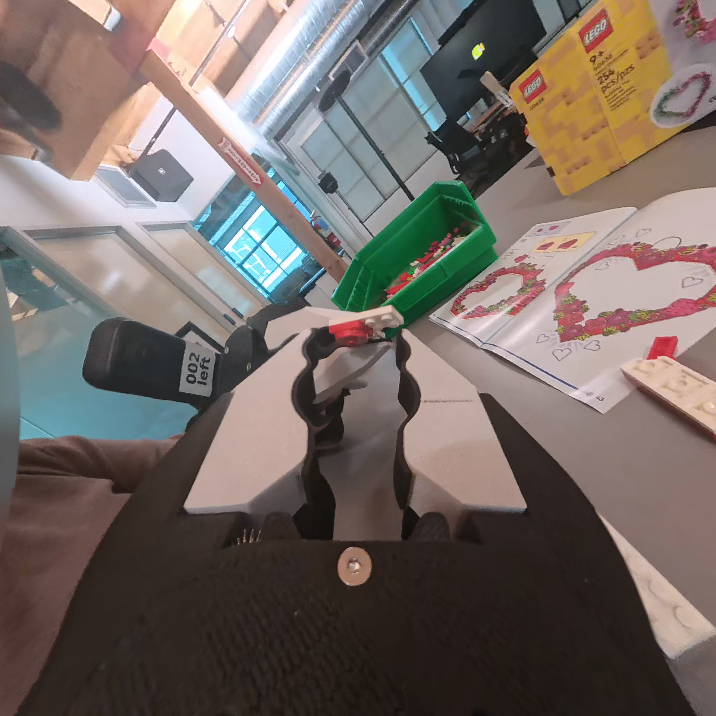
How far does the camera sit from the green plastic bin at (410, 256)?
A) 637 mm B) 404 mm
Answer: A
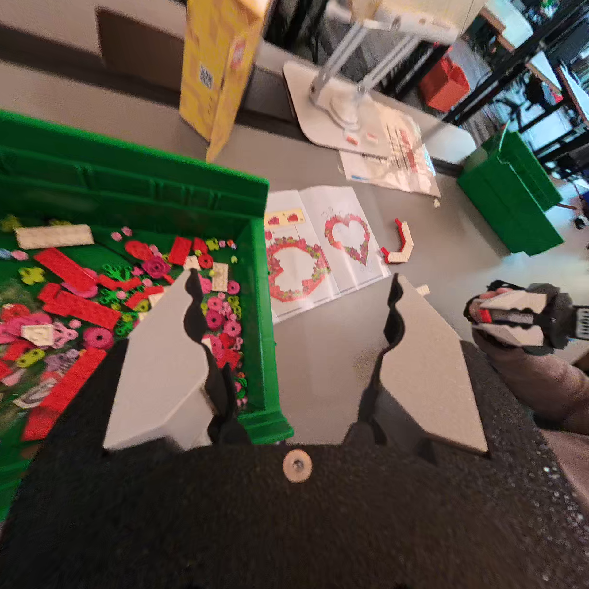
How far does the camera sit from the open instruction booklet at (325, 245)?
A) 369 mm B) 808 mm
Answer: A
